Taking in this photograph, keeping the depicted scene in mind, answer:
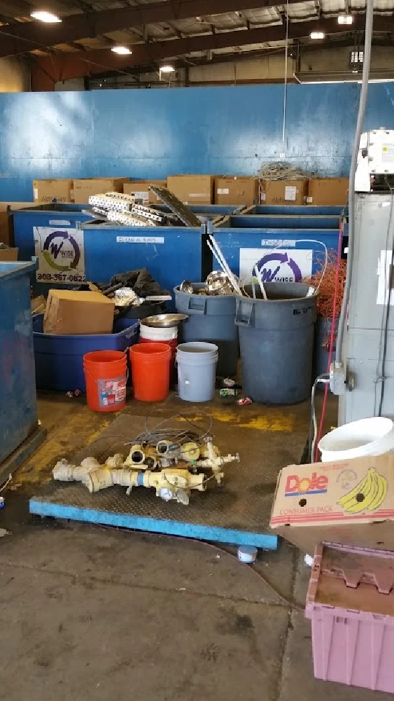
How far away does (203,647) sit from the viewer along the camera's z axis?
1.95 m

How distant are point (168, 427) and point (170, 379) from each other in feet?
2.67

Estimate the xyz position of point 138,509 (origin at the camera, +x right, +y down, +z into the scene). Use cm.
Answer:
(-24, 65, 251)

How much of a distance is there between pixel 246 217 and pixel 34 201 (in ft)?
13.0

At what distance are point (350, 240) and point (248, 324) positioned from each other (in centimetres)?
142

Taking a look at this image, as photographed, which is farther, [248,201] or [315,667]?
[248,201]

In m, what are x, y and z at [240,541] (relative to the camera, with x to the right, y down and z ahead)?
(0.17, 0.74, 2.40)

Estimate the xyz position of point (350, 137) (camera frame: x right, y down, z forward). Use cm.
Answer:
(195, -272, 777)

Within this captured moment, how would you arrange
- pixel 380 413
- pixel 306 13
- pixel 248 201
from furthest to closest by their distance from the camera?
pixel 306 13 > pixel 248 201 > pixel 380 413

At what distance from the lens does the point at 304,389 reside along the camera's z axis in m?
3.79

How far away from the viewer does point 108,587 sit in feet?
7.27

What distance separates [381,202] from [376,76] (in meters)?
9.51

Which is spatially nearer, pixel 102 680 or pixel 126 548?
pixel 102 680

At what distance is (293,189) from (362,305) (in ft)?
16.0

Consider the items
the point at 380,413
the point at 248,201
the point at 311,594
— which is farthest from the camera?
the point at 248,201

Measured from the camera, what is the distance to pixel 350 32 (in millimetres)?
12448

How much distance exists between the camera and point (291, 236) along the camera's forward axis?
168 inches

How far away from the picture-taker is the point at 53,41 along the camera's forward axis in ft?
33.4

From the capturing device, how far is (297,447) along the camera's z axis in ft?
9.87

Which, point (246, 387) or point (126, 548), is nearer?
point (126, 548)

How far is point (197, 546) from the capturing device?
8.07 ft

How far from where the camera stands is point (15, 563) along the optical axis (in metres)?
2.35

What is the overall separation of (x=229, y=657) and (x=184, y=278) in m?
3.17
